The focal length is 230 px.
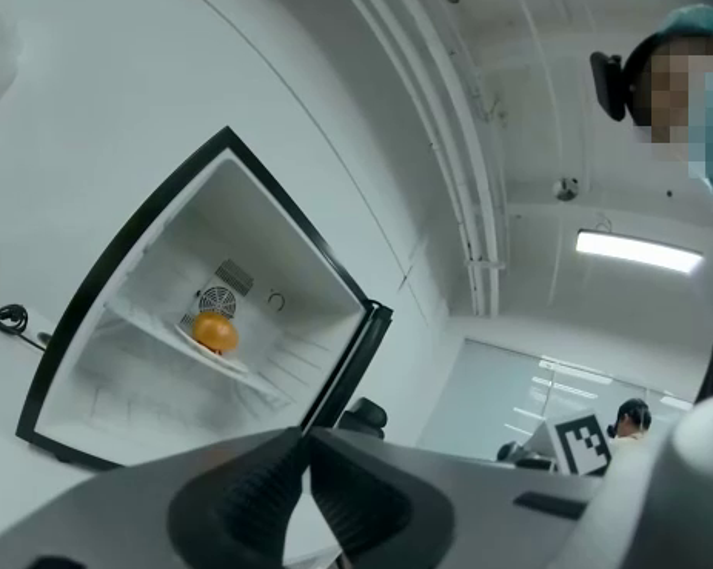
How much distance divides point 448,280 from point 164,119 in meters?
2.890

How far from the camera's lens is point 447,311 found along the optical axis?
9.654ft

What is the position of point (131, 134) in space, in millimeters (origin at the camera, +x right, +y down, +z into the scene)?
(-524, -406, 368)

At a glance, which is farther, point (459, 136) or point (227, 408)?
point (459, 136)

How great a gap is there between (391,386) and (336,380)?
1869 mm

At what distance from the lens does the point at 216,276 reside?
430 mm

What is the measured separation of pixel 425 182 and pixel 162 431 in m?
2.339

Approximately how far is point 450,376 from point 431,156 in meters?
2.362

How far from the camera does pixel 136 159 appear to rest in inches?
15.12

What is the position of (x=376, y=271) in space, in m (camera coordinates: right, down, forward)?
(0.142, -0.093, 1.665)

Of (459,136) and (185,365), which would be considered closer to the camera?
(185,365)

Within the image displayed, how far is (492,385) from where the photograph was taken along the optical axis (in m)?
2.391

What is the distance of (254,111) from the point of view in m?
0.872

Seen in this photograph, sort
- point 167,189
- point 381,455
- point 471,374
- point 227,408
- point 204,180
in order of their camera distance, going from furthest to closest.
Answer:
point 471,374 → point 227,408 → point 204,180 → point 167,189 → point 381,455

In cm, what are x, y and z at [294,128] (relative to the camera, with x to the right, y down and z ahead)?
(-27.4, -79.4, 104.7)

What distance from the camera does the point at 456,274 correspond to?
2.982 metres

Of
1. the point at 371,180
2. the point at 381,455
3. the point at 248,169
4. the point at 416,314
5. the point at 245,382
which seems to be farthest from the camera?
the point at 416,314

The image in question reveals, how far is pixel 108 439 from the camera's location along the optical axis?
0.151m

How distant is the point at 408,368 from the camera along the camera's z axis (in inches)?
90.83

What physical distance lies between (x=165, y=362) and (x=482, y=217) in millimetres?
2305

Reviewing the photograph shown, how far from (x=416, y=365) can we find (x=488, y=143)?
2.221m

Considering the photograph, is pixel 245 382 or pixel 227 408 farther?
pixel 227 408

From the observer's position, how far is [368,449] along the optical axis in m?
0.076
